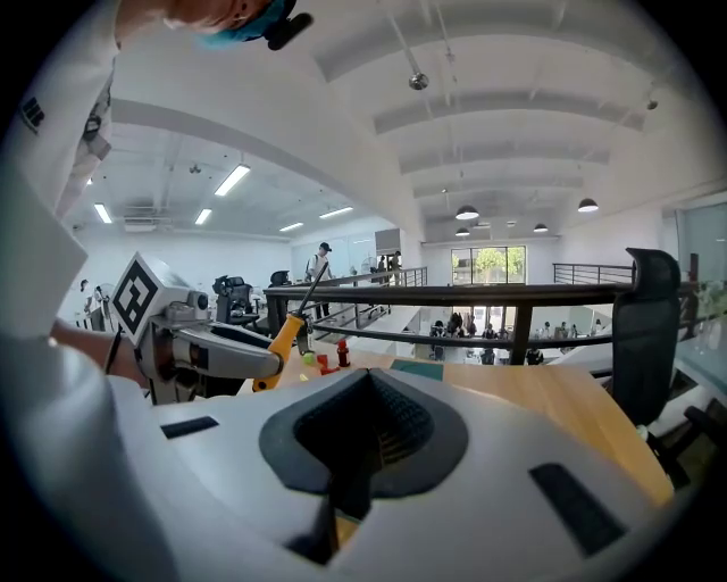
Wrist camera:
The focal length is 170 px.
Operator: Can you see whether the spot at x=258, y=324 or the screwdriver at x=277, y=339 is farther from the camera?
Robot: The spot at x=258, y=324
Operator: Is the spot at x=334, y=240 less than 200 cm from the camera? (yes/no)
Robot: No
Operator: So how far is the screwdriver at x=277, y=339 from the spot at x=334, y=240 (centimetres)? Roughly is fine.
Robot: 600 cm
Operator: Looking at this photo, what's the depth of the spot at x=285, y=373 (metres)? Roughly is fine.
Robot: 0.56 m
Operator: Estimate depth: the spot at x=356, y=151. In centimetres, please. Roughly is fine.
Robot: 217 cm
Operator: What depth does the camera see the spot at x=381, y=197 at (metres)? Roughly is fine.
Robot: 3.00 m
